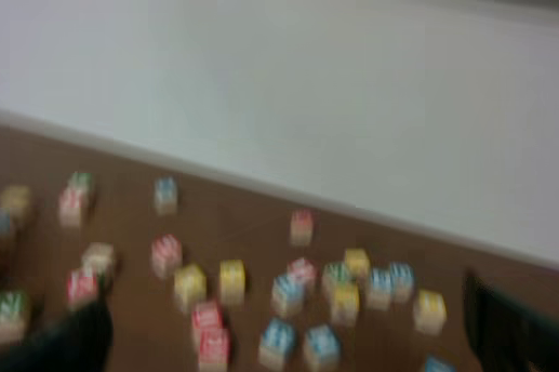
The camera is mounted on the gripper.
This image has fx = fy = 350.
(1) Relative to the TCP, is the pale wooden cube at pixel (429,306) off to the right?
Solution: Yes
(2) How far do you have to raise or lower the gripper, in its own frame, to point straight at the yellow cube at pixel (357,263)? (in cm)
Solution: Down by 23.1 cm
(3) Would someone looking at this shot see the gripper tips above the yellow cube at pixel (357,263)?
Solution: No
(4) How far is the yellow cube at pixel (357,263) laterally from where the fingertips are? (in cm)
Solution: Right by 10.5 cm
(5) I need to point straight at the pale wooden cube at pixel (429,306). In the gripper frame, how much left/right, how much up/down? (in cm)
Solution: Right by 19.1 cm and down by 25.5 cm
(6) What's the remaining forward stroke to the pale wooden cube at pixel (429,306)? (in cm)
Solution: 28.6 cm
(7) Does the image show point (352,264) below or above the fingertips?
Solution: Above
